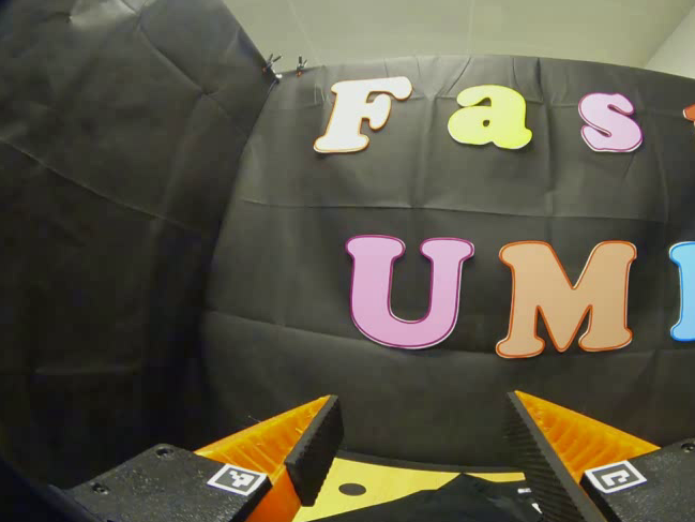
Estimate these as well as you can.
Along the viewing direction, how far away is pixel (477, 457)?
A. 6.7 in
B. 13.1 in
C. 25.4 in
C.
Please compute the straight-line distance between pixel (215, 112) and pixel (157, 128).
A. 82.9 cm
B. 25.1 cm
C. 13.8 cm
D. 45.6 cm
B.
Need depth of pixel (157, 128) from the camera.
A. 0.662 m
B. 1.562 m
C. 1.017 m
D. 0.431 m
A.
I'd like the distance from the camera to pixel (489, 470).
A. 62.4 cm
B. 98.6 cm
A.
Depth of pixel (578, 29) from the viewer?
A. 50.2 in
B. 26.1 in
A.
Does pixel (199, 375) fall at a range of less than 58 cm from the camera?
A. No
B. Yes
A.
